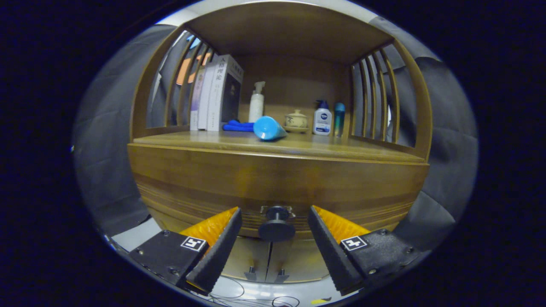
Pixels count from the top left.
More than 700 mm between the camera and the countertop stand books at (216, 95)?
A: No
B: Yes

A

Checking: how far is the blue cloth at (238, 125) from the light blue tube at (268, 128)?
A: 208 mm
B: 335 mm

A

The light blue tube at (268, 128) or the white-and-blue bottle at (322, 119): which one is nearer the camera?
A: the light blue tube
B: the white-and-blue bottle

A

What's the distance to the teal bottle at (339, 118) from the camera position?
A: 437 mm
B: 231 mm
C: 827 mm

A

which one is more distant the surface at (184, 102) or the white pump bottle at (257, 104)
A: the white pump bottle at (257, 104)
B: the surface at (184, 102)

A

